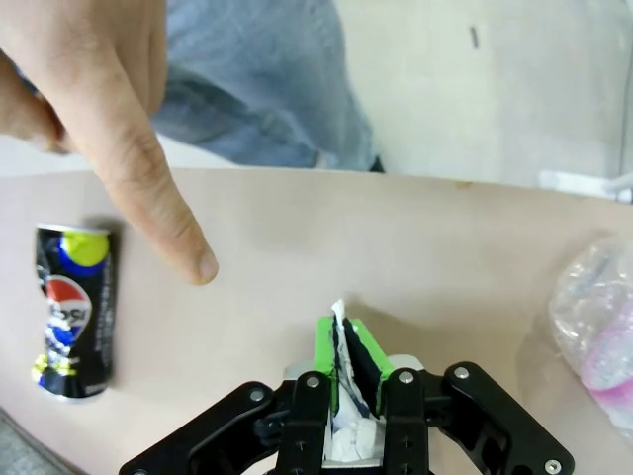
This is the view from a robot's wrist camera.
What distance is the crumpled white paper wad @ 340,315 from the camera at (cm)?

The camera is 14.9 cm from the crumpled white paper wad @ 340,315.

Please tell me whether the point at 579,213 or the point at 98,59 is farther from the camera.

That's the point at 579,213.

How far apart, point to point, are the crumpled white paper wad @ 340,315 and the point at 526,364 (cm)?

Roughly 9.1 cm in a straight line.

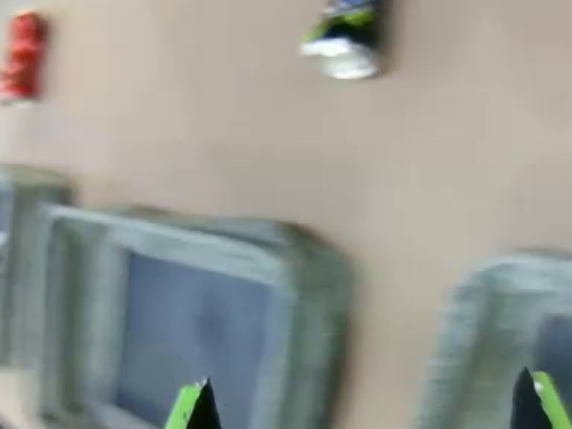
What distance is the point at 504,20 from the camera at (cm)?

The camera is 31.4 cm from the point at 504,20.

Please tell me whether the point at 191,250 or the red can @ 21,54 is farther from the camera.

That's the red can @ 21,54.

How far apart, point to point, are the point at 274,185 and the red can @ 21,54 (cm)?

Roughly 45.6 cm in a straight line.

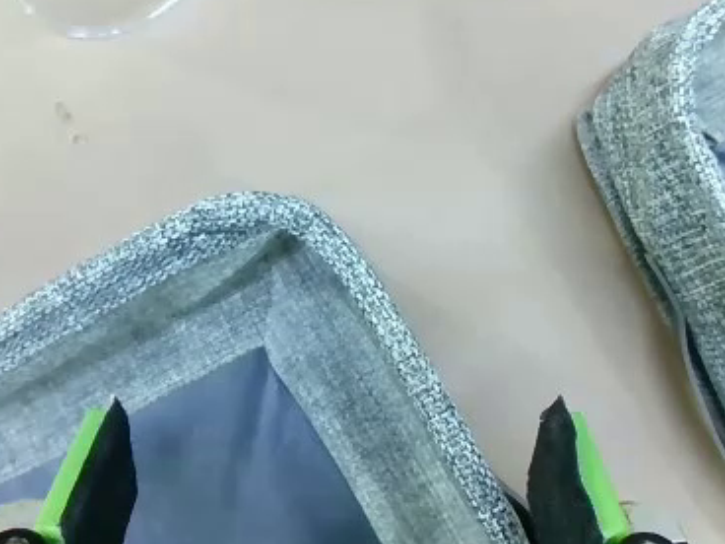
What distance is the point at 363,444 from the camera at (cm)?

The camera is 22.2 cm from the point at 363,444.

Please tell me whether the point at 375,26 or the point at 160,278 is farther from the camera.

That's the point at 375,26.

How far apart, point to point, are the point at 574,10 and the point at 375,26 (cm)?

Roughly 7.3 cm in a straight line.

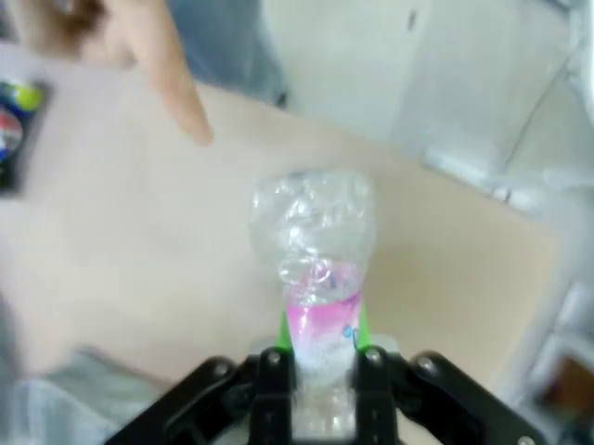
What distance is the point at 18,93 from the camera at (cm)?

The camera is 20.1 cm from the point at 18,93.

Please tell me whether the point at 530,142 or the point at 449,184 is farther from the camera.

That's the point at 530,142.

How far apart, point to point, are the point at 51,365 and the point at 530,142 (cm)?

Roughly 143.3 cm in a straight line.

